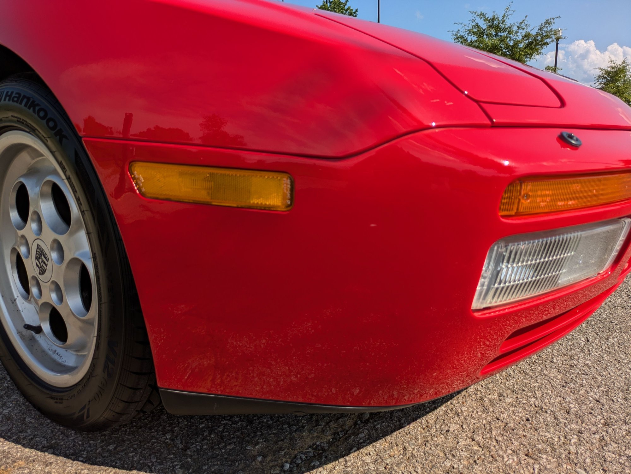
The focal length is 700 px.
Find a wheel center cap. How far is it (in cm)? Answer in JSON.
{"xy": [41, 260], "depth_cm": 113.1}
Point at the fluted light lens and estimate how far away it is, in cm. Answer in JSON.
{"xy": [214, 185], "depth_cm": 87.9}
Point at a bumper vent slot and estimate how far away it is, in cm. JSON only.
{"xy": [542, 334], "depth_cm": 105.0}
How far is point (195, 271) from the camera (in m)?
0.91
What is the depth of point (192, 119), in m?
0.88
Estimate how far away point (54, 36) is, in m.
0.98
